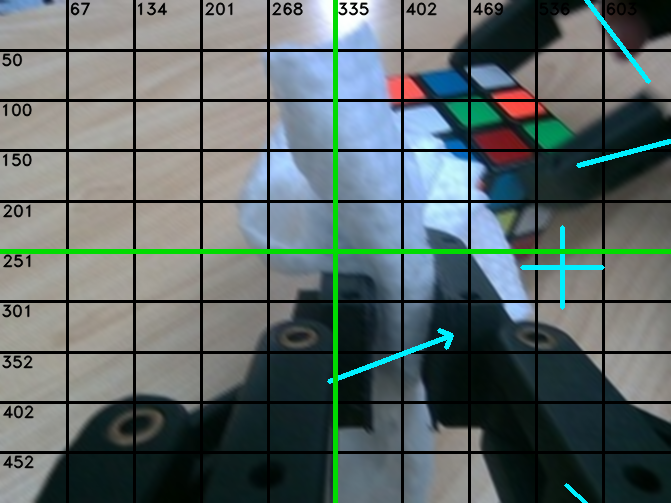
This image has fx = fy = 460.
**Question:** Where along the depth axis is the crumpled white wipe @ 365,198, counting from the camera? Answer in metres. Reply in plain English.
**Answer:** The crumpled white wipe @ 365,198 lies at roughly 0.08 metres from the camera.

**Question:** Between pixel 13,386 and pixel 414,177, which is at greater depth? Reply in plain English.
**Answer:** Of the pair pixel 13,386 and pixel 414,177, the one farther out is pixel 13,386.

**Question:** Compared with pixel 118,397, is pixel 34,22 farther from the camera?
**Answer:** yep

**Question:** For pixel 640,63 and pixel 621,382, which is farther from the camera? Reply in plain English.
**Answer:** Comparing pixel 621,382 and pixel 640,63, the more distant object is pixel 640,63.

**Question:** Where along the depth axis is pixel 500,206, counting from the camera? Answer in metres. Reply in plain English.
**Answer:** The depth of pixel 500,206 is 0.14 metres.

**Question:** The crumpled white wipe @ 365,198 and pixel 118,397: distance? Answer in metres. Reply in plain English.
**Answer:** The crumpled white wipe @ 365,198 and pixel 118,397 are 0.11 metres apart.

